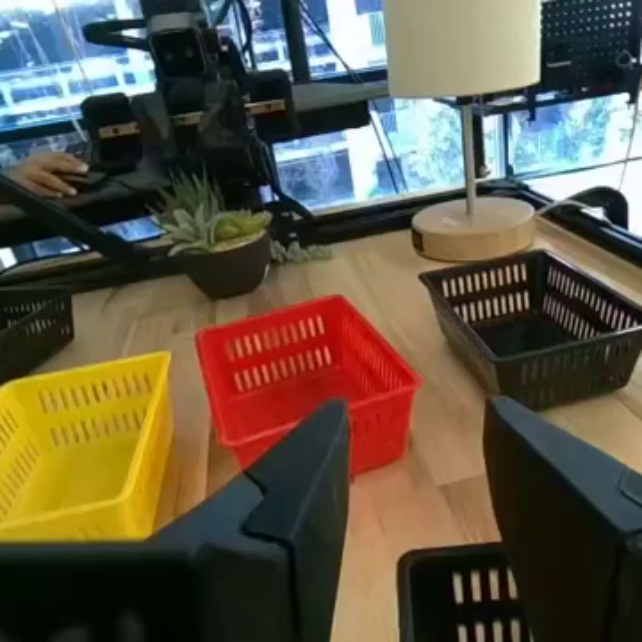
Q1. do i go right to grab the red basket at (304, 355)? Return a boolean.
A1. False

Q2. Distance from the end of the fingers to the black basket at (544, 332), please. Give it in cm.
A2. 38.3 centimetres.

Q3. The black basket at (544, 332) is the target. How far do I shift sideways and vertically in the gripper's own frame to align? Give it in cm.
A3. Right 13.5 centimetres / down 11.5 centimetres.

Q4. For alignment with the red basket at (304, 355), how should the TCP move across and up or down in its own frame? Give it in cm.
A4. Left 5.8 centimetres / down 12.5 centimetres.

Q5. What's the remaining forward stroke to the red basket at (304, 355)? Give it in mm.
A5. 315 millimetres.

